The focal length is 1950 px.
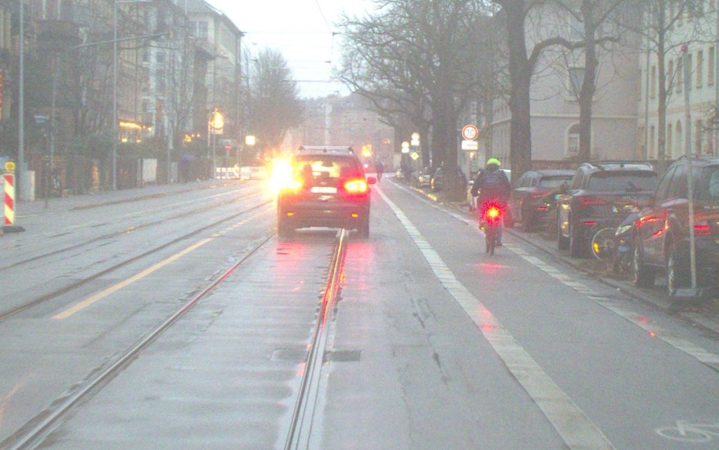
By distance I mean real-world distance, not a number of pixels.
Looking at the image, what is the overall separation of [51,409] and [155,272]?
46.3ft

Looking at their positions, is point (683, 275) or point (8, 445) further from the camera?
point (683, 275)

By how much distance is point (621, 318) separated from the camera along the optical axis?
21264mm

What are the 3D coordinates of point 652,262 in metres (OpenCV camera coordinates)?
(3.98, 0.51, 26.44)

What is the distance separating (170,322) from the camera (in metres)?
18.0

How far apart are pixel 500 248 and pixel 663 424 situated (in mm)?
22953

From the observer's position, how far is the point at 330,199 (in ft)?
124

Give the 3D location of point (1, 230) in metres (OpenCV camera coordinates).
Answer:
(-6.75, 0.12, 36.82)

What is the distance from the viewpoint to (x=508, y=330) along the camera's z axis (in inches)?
740

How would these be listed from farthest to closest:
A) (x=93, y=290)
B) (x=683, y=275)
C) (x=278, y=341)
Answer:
(x=683, y=275), (x=93, y=290), (x=278, y=341)

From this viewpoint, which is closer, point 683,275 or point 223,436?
point 223,436

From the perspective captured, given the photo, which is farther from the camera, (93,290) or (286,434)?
(93,290)

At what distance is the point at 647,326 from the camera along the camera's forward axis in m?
20.7

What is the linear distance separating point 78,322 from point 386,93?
57587 millimetres

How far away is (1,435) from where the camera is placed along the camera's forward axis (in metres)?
10.8

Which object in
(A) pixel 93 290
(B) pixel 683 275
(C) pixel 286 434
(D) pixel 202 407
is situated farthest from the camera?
(B) pixel 683 275

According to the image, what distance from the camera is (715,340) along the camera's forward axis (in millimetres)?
19443

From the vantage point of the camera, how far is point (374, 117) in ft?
248

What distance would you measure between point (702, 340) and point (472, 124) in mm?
56096

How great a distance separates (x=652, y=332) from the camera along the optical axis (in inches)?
780

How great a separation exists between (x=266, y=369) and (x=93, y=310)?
17.2 feet

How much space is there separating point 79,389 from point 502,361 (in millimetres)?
3980

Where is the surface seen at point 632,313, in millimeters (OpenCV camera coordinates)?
(3201, 1031, 22868)
